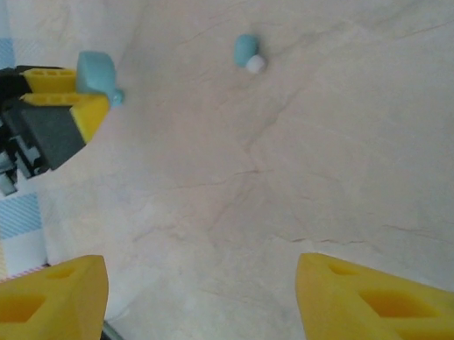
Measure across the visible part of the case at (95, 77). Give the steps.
Physical size ≈ 3.2 cm
Edge pixels: (77, 76), (116, 79)
Apparent size = √((116 − 77)² + (79 − 76)²) = 39 px
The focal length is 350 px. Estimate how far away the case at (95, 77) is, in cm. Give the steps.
Depth = focal length × physical size / apparent size = 350 × 3.2 / 39 = 28.7 cm
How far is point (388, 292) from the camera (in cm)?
7.0
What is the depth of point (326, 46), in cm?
19.3
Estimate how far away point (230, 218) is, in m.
0.28
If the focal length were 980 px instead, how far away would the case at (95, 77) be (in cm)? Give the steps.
Depth = focal length × physical size / apparent size = 980 × 3.2 / 39 = 80.4 cm
